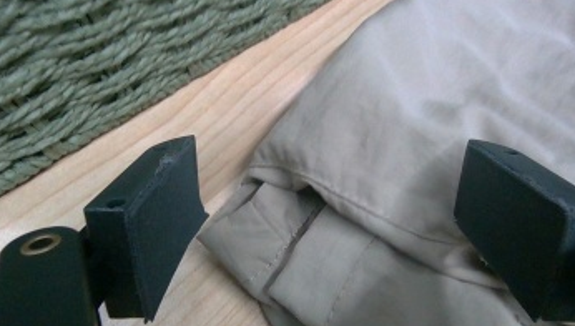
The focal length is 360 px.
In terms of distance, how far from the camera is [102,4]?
9.9 cm

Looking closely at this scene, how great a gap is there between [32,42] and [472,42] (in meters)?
0.166

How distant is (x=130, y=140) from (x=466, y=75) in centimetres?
13.7

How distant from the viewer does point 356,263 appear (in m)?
0.101

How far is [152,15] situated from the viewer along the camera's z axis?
0.113m

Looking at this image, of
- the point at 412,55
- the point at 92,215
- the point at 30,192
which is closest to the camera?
the point at 92,215

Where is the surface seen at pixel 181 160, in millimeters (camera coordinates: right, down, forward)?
(-25, -1, 86)

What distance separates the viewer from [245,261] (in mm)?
107

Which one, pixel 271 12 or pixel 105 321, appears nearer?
pixel 105 321

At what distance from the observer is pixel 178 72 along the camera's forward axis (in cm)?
13.8

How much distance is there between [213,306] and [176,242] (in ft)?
0.125

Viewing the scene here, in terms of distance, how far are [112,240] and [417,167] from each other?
82 millimetres

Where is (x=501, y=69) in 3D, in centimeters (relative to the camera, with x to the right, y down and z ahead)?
(9.4, -4.1, 15.4)

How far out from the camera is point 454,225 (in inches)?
3.47

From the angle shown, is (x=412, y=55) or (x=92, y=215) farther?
(x=412, y=55)

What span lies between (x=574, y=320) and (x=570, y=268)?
12 mm

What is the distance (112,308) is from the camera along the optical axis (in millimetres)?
70

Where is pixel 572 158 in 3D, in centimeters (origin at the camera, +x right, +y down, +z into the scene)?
(10.6, -0.2, 13.0)

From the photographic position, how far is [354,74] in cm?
12.3

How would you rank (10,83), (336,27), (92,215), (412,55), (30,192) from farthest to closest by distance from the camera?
(336,27) > (412,55) > (30,192) > (10,83) > (92,215)

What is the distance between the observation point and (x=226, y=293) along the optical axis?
0.114m

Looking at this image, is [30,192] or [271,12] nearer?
[30,192]

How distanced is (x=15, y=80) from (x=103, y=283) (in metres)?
0.066
